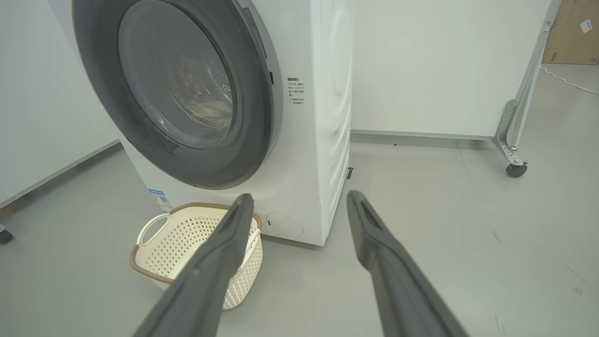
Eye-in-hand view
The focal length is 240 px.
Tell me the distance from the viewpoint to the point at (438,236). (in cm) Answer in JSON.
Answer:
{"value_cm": 66}
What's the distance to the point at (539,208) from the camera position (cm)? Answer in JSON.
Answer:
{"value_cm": 69}
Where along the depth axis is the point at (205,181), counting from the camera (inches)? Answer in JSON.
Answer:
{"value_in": 22}
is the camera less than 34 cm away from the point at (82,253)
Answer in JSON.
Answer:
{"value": false}
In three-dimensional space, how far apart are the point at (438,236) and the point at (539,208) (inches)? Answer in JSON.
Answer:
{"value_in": 14}
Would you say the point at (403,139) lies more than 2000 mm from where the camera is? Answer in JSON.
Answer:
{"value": false}
